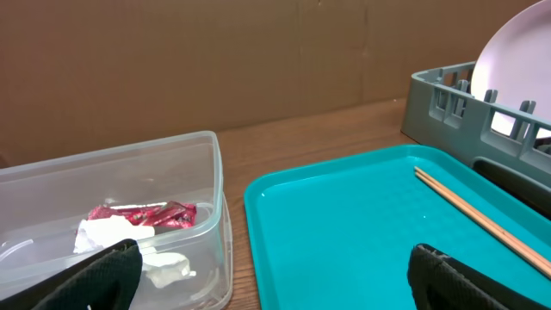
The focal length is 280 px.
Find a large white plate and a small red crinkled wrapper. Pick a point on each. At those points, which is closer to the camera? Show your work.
Large white plate: pixel (513, 64), depth: about 41.3 cm
Small red crinkled wrapper: pixel (170, 214), depth: about 33.0 cm
Depths: 33.0 < 41.3
Closer to the camera: small red crinkled wrapper
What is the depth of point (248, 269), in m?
0.293
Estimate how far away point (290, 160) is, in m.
0.470
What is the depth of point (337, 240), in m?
0.312
